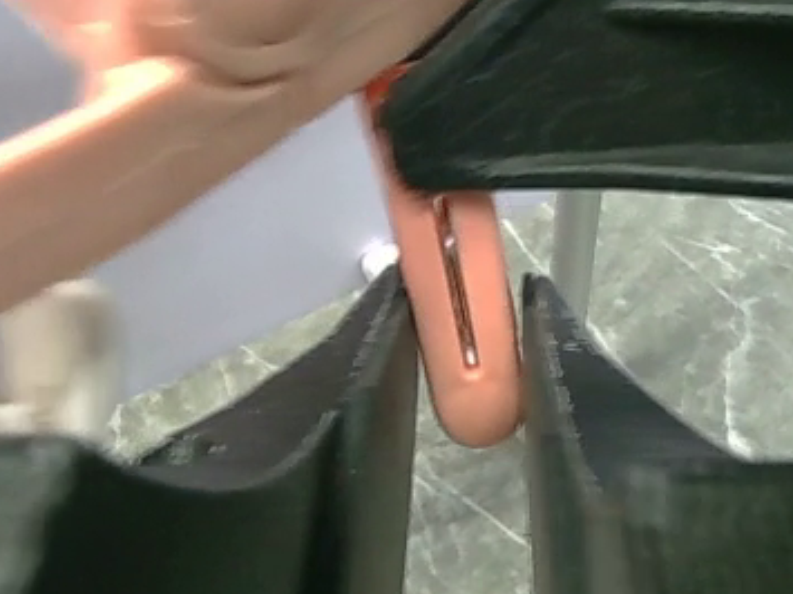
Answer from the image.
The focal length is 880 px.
### you're the gripper. is the small pink plastic clip seen at (470, 360) less than 1.5 in from your fingertips? Yes or no?
Yes.

